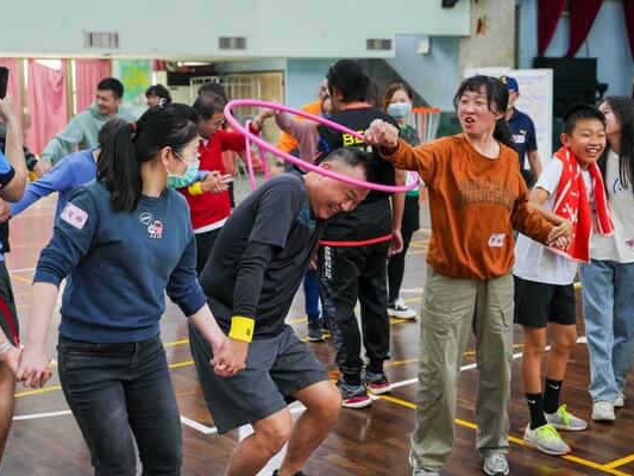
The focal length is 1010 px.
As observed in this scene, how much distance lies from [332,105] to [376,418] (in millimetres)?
2371

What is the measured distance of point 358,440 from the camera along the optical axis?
531 centimetres

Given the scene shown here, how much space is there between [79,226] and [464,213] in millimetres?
1797

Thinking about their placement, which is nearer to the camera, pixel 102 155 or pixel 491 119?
pixel 102 155

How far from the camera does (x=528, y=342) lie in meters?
5.06

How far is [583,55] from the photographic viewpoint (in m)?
22.0

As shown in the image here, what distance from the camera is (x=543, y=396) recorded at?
550 centimetres

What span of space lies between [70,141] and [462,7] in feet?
48.3

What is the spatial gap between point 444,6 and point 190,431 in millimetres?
16241

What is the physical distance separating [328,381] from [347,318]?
178cm

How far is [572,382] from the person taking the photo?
639 cm

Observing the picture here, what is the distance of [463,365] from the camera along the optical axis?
6802 mm

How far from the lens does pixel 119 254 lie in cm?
334

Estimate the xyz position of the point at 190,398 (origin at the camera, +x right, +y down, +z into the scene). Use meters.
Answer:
(-0.77, 0.97, 6.12)

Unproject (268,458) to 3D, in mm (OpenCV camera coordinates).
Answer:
(-190, 858, 3910)

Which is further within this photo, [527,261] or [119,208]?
[527,261]

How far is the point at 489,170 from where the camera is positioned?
440 cm

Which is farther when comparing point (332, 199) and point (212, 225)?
point (212, 225)

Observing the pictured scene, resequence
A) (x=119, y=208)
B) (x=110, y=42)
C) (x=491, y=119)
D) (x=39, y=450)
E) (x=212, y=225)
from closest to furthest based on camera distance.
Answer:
1. (x=119, y=208)
2. (x=491, y=119)
3. (x=39, y=450)
4. (x=212, y=225)
5. (x=110, y=42)

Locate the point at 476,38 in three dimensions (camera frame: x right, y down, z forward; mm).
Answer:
(3295, -4119, 20839)

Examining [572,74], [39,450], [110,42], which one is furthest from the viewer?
[572,74]

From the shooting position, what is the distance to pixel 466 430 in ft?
18.0

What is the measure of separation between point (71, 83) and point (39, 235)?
9508 millimetres
